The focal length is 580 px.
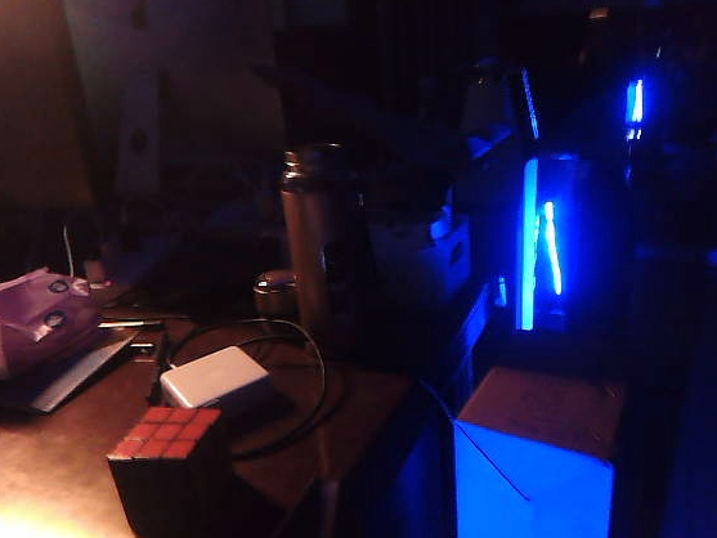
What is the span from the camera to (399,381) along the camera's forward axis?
0.560m

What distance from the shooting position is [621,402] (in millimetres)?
446

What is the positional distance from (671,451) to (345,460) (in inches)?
58.20

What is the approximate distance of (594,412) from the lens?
437 millimetres

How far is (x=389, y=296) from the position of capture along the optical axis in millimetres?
686

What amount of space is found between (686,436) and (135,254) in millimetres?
1559

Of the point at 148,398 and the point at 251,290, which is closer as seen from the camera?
the point at 148,398

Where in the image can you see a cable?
(322,372)

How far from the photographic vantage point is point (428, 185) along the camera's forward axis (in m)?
0.863

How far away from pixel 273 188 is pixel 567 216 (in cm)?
51.5

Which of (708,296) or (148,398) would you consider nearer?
(148,398)

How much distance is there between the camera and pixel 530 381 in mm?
485

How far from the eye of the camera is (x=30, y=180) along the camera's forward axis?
0.817m

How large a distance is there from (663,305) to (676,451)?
0.951m

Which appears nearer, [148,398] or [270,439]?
[270,439]

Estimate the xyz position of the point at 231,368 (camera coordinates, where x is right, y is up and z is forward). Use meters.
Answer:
(-0.119, -0.093, 0.556)

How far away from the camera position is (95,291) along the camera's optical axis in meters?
0.800

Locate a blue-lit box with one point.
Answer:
[536, 482]

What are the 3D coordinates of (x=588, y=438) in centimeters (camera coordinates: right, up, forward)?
(16.3, -12.0, 41.1)
